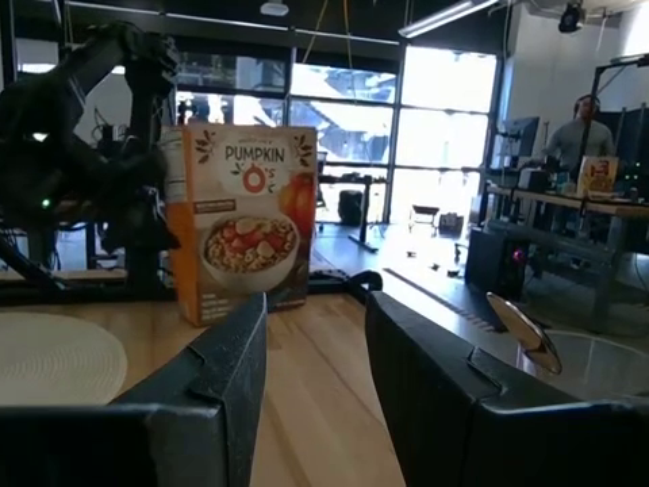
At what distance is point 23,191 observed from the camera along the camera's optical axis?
45.5 centimetres

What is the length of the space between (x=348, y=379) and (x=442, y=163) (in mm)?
4954

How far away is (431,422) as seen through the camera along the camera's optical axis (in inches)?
2.89

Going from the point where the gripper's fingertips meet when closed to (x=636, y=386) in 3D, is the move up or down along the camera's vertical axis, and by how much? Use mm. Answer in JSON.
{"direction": "down", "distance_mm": 66}

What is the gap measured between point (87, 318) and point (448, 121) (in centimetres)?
500.8

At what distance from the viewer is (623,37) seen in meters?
4.344

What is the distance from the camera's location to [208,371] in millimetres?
67

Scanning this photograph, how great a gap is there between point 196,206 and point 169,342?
0.186 meters

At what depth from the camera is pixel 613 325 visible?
3.128 m

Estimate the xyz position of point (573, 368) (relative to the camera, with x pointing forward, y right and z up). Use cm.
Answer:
(29.0, 15.3, -7.7)

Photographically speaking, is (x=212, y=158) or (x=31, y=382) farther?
(x=212, y=158)

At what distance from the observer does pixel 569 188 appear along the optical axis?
2.968 m

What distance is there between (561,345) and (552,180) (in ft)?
10.420

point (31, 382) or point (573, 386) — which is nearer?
point (573, 386)

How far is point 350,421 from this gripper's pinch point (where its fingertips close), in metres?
0.366

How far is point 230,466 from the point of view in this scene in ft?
0.218

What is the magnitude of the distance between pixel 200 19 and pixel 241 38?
43.4 centimetres

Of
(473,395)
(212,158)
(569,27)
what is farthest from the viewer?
(569,27)

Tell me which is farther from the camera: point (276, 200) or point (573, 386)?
point (276, 200)

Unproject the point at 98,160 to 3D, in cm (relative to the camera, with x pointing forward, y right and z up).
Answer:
(50.0, -26.8, 9.9)

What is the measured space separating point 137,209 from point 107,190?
4.9cm

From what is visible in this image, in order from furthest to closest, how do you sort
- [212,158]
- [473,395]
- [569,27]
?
[569,27], [212,158], [473,395]

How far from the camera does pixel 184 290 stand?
607 mm

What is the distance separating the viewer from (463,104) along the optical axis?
510.3 cm

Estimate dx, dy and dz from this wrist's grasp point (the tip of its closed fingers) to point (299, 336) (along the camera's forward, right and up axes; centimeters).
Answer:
(50.2, -3.5, -10.8)

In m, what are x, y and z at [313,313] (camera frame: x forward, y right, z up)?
(0.698, -0.020, -0.109)

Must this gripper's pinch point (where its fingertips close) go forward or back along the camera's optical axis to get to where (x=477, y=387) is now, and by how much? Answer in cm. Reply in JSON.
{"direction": "back", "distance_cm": 4.4}
